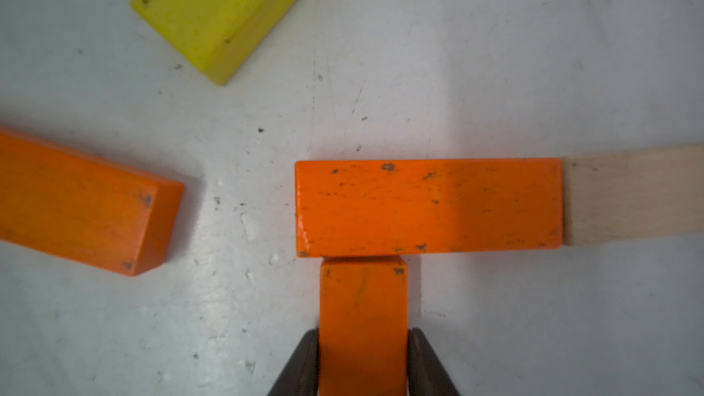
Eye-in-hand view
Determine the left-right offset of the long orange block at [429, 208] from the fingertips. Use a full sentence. Laterally, the long orange block at [429, 208] lies away from the gripper tips by 2.1 cm to the right.
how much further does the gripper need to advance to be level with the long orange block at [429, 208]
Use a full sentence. Moving straight along its axis, the tool tip reaches the level of the long orange block at [429, 208] after 1.2 cm.
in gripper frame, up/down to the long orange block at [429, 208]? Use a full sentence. For the arm to point straight at the long orange block at [429, 208], its up/down shift in the gripper's own frame is 4.6 cm up.
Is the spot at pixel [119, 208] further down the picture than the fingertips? No.
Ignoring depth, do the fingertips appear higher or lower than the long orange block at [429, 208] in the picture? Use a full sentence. The fingertips are lower in the picture.
